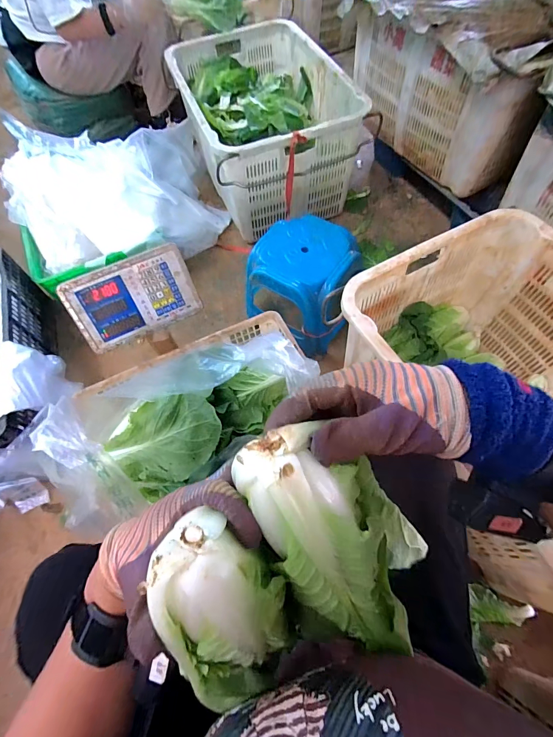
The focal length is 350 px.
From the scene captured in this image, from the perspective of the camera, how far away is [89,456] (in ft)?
1.38

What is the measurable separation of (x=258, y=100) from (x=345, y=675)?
136.0 cm

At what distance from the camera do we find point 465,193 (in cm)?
105.0

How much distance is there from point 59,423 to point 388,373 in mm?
398

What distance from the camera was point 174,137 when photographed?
115.2cm

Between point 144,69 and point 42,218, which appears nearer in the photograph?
point 42,218

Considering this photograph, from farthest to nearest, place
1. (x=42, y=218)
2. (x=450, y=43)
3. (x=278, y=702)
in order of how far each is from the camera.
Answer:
(x=42, y=218) > (x=450, y=43) > (x=278, y=702)

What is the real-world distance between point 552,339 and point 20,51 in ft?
6.30

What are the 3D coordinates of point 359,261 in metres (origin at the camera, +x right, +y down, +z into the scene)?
(0.208, -0.268, 0.865)

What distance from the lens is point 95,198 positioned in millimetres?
1086

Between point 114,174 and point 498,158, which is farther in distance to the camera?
point 114,174

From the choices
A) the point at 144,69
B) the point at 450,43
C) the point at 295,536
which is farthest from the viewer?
the point at 144,69

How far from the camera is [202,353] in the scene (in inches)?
26.81

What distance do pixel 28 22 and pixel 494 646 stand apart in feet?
6.99

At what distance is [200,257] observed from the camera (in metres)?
1.16

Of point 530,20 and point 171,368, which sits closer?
point 171,368

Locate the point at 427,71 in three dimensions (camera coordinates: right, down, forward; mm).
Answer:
(404, -796, 924)

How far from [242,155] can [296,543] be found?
3.229 feet

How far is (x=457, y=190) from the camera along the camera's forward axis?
104.3 centimetres

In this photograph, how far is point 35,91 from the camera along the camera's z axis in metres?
1.27

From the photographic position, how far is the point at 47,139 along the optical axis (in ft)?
3.93

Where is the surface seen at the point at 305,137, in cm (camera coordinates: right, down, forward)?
(7.7, -61.9, 92.5)

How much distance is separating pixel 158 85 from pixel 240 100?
516 mm
